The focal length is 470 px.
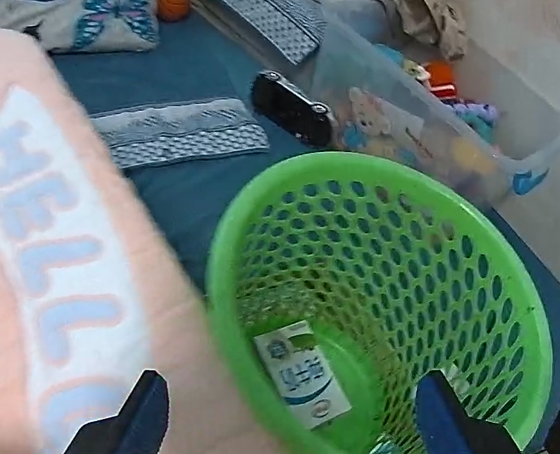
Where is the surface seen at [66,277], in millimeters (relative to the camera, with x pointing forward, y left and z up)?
(266, 131, -29)

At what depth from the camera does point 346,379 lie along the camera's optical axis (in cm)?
51.4

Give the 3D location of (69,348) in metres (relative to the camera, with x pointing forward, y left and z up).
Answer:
(0.239, 0.119, -0.067)

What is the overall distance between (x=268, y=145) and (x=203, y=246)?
0.25m

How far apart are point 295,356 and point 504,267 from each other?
221 millimetres

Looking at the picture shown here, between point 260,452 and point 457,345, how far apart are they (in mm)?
256

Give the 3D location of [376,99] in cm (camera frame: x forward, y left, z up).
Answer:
(74.4, -15.8, 21.0)

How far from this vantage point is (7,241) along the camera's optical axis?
0.881ft

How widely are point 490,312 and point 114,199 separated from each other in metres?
0.32

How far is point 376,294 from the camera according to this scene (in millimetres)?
484

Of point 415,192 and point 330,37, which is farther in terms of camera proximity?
point 330,37

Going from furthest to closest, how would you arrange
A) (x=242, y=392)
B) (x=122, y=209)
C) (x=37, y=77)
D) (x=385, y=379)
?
(x=385, y=379)
(x=37, y=77)
(x=122, y=209)
(x=242, y=392)

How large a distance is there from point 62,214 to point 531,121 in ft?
2.73

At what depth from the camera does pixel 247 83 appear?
959mm

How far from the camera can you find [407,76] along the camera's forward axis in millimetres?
653

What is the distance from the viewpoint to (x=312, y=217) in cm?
41.1

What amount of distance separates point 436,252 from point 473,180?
0.31m

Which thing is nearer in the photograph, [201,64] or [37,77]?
[37,77]

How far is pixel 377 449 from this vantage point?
0.46 meters

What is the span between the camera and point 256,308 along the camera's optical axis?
1.568ft

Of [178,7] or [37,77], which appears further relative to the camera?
[178,7]

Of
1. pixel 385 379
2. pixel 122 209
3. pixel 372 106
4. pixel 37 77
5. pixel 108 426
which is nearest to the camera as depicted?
pixel 108 426

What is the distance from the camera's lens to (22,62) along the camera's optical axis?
380mm
